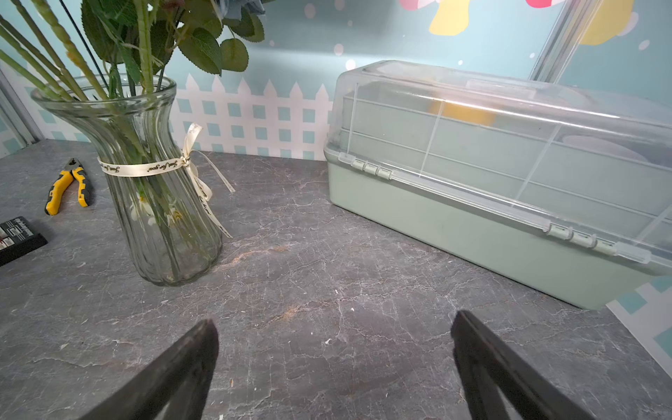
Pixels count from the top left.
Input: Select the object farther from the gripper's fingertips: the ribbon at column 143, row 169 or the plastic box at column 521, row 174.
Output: plastic box
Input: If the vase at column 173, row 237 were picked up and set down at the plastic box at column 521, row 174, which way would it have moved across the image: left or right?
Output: right
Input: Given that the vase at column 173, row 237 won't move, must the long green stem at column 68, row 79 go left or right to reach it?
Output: right
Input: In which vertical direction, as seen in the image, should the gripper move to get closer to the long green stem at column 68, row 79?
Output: up
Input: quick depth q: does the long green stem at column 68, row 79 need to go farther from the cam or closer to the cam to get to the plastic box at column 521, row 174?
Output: farther
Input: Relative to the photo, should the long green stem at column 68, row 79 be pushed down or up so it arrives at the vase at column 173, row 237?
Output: down
